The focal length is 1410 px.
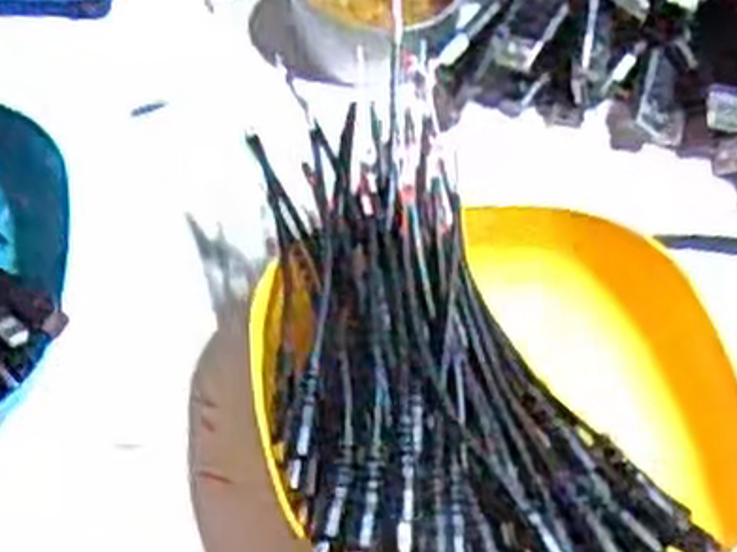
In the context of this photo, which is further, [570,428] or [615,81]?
[615,81]

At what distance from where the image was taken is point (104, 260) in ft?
1.51

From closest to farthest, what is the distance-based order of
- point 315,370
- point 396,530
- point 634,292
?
point 396,530 < point 315,370 < point 634,292

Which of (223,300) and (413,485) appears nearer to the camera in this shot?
(413,485)

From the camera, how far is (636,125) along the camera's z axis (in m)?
0.51

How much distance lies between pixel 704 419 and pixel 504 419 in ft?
0.19

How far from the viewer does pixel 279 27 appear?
1.775ft

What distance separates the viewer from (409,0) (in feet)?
1.76

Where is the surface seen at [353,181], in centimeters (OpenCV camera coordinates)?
(-0.5, -2.9, 44.0)

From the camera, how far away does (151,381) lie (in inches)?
17.04

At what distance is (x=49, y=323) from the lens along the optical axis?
0.41 m

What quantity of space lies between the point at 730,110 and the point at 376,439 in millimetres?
201

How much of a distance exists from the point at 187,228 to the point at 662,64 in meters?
0.18

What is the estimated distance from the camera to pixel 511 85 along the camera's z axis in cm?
51.3

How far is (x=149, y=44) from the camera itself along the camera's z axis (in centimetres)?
53.2

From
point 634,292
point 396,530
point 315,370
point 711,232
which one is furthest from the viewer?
point 711,232

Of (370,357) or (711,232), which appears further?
(711,232)

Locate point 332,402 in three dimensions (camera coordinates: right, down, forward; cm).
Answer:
(-1.0, 3.5, 38.8)

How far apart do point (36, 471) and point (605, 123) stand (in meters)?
0.24

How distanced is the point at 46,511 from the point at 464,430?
0.12 meters

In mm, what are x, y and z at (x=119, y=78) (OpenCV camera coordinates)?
(-91, -72, 519)

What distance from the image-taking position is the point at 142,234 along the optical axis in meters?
0.47

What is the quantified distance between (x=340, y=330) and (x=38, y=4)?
205 mm
